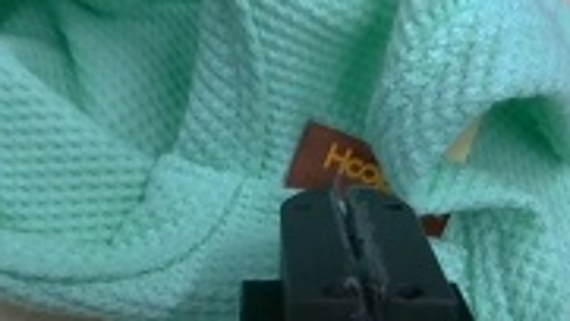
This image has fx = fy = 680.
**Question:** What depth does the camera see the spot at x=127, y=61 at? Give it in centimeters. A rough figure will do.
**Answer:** about 14 cm

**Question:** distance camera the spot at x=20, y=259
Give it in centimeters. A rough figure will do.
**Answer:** about 11 cm

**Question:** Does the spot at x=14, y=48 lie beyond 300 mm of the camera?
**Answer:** nope

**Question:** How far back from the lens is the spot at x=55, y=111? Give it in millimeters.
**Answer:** about 125 mm

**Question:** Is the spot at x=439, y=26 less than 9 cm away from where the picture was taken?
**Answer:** nope

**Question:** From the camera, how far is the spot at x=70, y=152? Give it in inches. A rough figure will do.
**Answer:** about 5 in

